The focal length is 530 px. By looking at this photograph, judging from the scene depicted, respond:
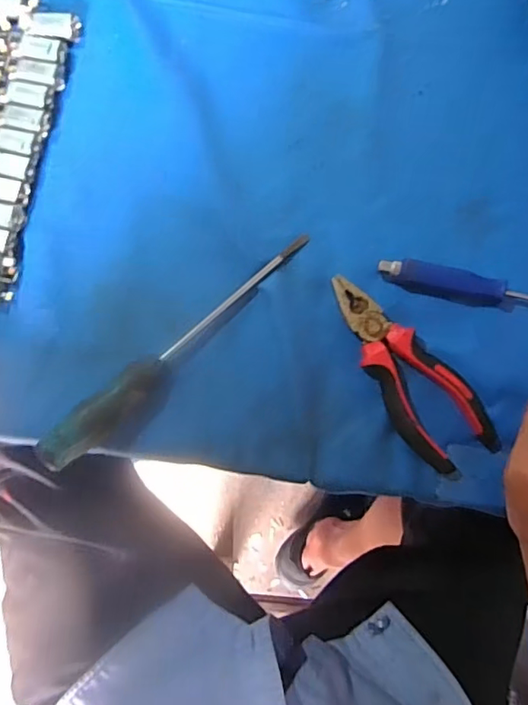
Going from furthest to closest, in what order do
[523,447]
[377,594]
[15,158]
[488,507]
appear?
[377,594] > [15,158] > [488,507] > [523,447]

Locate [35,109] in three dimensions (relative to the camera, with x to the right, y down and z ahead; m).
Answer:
(-0.182, -0.193, 0.424)

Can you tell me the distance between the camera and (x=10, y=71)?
0.432m

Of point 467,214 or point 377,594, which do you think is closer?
point 467,214

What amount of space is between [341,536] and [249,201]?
22.84 inches

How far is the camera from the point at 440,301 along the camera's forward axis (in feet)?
1.305

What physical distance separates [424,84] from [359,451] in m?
0.289

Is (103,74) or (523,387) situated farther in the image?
(103,74)

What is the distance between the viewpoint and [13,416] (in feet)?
1.355

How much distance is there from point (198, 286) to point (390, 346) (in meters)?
0.152

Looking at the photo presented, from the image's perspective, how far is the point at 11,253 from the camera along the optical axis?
0.415 m

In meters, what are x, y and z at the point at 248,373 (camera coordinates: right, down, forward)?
(-0.012, 0.016, 0.396)

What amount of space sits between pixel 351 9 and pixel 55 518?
0.535 meters

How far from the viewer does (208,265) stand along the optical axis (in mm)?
414

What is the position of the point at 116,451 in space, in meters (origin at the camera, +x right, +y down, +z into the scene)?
(-0.113, 0.076, 0.410)

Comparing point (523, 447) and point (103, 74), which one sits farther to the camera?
point (103, 74)

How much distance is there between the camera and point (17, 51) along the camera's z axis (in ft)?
1.418

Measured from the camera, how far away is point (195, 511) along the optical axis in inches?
39.51

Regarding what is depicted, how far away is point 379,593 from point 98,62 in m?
0.587

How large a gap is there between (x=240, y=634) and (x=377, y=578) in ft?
0.632

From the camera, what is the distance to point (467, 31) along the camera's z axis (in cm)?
42.2

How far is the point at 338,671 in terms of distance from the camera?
45.9cm

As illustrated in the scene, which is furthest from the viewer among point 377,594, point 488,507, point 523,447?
point 377,594
